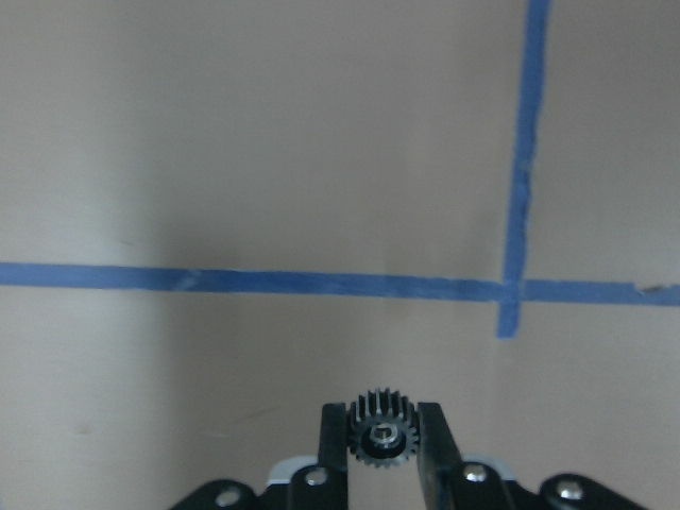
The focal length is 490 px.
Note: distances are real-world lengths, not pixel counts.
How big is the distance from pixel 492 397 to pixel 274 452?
118mm

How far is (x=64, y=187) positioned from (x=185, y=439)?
0.14m

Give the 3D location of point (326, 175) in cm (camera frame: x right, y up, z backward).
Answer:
(-0.7, 3.7, -22.7)

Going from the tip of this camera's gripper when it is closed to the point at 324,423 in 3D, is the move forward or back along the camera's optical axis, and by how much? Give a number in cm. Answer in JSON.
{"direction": "back", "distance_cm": 1.9}

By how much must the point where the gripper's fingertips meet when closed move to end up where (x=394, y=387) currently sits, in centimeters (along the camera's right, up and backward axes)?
(1.4, -0.9, -9.2)

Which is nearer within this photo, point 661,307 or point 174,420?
point 661,307

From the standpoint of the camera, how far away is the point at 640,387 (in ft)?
0.82

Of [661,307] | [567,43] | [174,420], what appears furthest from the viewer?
[174,420]

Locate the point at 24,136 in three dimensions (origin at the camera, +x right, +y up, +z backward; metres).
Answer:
(-0.146, 0.055, -0.226)

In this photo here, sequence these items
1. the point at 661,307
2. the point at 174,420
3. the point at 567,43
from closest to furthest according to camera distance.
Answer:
the point at 567,43, the point at 661,307, the point at 174,420

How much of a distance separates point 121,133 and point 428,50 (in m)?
0.14

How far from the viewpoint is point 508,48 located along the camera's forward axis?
212mm

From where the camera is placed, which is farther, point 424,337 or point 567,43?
point 424,337

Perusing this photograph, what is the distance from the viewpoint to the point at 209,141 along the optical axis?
0.23 m

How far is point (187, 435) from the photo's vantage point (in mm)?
263

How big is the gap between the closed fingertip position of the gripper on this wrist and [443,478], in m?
0.05

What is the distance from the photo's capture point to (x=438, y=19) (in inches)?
8.24

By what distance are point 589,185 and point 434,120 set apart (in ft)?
0.25

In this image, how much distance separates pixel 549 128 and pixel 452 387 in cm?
13.3

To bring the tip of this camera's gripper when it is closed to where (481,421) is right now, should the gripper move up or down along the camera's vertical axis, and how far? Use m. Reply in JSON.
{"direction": "down", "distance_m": 0.028}

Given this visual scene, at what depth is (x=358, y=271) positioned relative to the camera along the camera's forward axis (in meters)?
0.24

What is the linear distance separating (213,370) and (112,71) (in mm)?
149

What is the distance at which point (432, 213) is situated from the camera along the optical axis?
0.755 ft

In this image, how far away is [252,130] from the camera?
0.731 ft

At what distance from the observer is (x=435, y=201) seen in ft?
0.75

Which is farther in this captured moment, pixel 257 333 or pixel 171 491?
pixel 171 491

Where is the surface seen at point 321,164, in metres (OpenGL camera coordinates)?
(-0.010, 0.043, -0.226)
